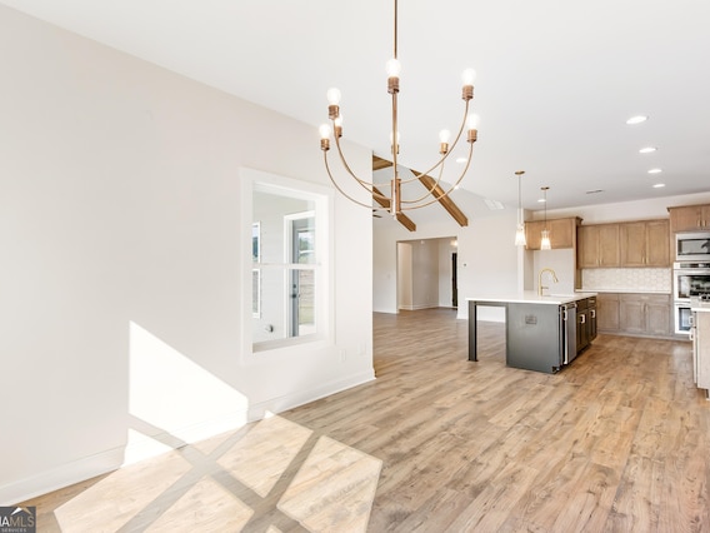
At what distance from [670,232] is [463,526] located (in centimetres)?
714

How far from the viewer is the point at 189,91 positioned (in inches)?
110

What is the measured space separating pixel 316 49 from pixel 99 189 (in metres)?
1.64

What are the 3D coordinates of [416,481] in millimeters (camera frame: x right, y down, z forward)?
(368, 1274, 2213)

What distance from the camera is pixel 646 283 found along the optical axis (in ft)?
24.0

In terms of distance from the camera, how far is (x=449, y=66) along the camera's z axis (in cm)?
260

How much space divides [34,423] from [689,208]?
870 cm

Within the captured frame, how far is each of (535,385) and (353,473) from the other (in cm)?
270

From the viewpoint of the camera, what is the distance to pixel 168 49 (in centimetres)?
243

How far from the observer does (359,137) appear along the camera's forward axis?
393cm

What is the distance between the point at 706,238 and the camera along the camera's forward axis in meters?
6.15

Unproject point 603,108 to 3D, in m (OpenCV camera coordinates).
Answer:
(2.17, -1.38, 3.26)

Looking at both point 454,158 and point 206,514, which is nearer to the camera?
point 206,514

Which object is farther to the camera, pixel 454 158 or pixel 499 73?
pixel 454 158

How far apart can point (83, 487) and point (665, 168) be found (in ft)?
23.1

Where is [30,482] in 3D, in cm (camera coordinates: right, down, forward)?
(-179, 119, 206)

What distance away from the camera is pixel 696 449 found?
2577 millimetres

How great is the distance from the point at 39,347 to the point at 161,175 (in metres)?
1.28

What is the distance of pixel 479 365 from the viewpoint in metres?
4.97

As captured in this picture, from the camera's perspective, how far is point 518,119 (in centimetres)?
351

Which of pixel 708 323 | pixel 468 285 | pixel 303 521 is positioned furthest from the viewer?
pixel 468 285

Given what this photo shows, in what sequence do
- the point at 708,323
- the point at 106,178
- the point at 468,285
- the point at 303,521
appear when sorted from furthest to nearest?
the point at 468,285
the point at 708,323
the point at 106,178
the point at 303,521

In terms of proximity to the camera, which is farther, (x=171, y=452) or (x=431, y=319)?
(x=431, y=319)
